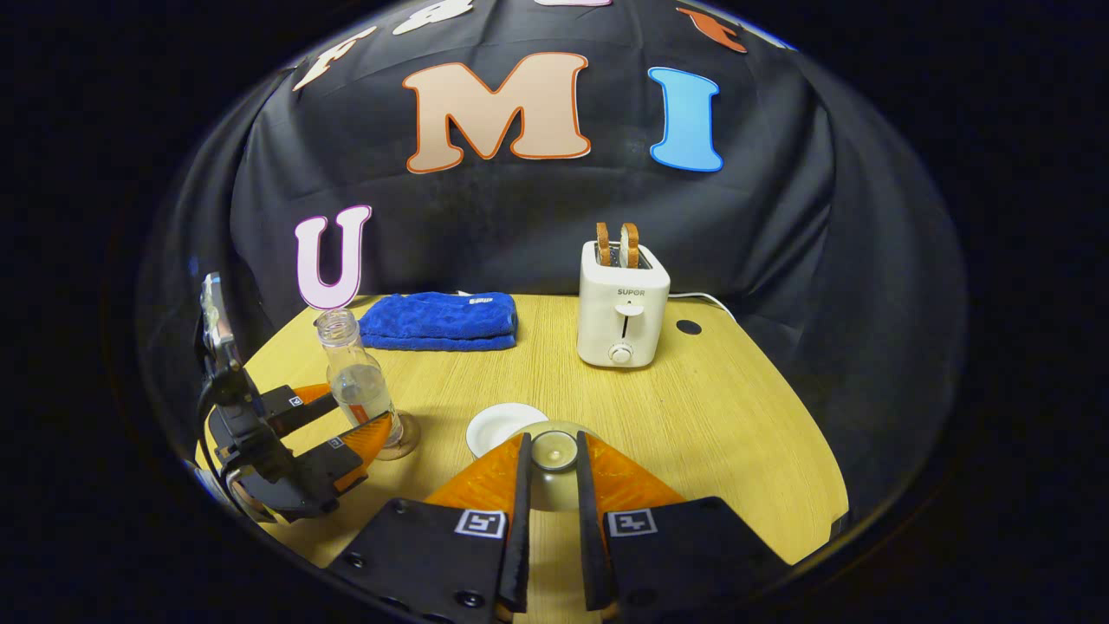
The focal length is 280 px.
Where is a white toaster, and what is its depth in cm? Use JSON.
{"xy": [621, 293], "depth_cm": 34.9}
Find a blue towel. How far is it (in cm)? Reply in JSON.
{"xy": [425, 321], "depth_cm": 49.3}
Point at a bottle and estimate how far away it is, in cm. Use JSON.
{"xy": [356, 378], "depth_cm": 19.9}
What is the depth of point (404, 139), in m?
0.417
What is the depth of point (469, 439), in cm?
24.1
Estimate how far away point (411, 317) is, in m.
0.511
